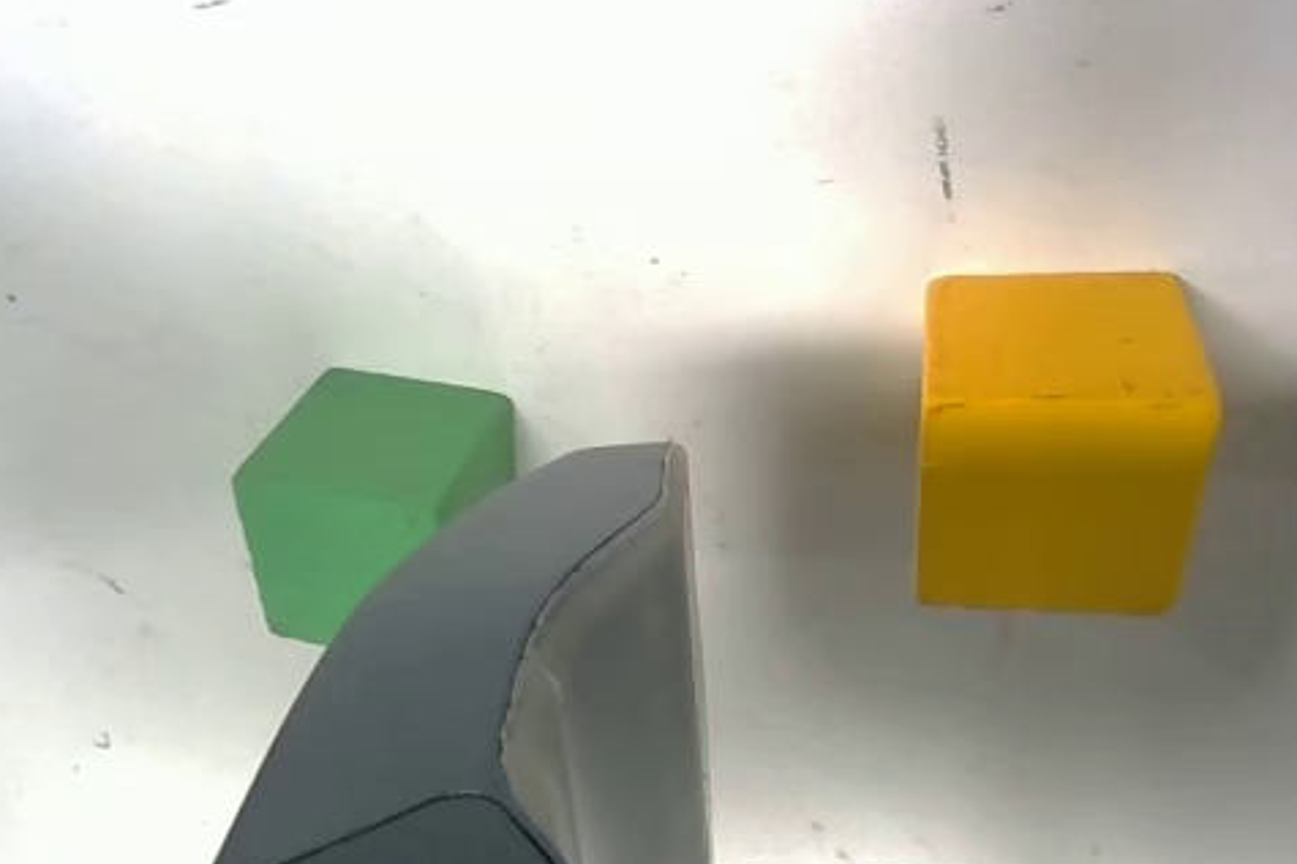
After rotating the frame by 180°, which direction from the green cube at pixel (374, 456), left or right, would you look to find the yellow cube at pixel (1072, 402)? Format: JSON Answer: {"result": "left"}
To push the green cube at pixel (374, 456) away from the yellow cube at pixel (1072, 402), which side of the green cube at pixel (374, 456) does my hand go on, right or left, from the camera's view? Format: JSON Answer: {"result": "right"}
